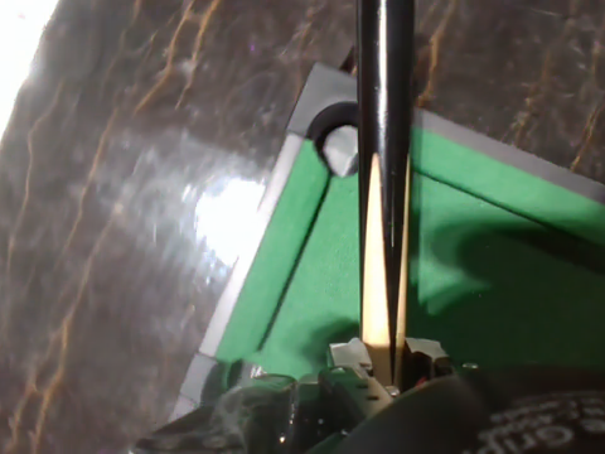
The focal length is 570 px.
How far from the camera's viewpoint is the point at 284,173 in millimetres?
293

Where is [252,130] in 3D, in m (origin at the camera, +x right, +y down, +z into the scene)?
(-0.032, -0.062, 0.367)

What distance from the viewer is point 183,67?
37.0cm

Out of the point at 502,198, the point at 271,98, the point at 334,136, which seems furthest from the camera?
the point at 271,98

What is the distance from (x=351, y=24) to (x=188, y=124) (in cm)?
12.2

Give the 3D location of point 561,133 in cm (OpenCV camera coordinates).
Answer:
(15.9, -5.8, 35.7)

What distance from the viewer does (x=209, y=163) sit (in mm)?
368

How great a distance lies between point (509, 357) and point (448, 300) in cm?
4.3

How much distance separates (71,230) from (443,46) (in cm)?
26.6

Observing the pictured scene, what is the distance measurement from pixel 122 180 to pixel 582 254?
275 millimetres

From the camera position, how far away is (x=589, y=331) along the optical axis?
0.986 ft

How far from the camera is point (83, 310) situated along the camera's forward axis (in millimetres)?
371

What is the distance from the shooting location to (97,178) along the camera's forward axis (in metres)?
0.37

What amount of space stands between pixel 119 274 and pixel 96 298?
0.072 ft

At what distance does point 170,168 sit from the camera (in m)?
0.37

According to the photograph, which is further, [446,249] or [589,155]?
[589,155]

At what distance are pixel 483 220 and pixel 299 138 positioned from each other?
10.6cm

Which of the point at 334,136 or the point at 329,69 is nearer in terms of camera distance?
the point at 329,69

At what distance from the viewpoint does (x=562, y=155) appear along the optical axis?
35.7 cm

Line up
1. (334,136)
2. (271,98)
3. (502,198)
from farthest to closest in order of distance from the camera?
(271,98), (334,136), (502,198)

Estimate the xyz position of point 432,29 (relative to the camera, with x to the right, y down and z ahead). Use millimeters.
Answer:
(82, -124, 362)

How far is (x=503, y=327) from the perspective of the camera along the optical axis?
0.30 m
